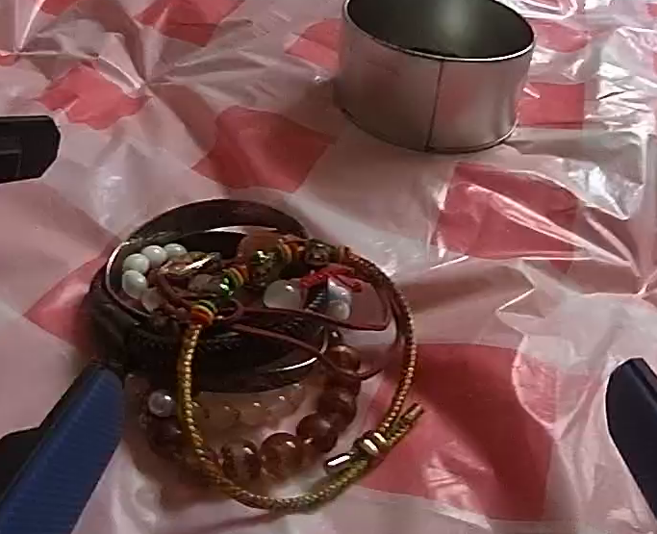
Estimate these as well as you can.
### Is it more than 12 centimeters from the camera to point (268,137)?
Yes

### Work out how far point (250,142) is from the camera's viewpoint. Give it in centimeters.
26.4 centimeters

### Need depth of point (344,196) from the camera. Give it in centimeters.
24.0 centimeters

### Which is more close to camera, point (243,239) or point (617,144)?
Point (243,239)

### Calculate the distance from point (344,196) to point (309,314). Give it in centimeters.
8.0 centimeters

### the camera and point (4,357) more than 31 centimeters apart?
No

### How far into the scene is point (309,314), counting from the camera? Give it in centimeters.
17.4 centimeters

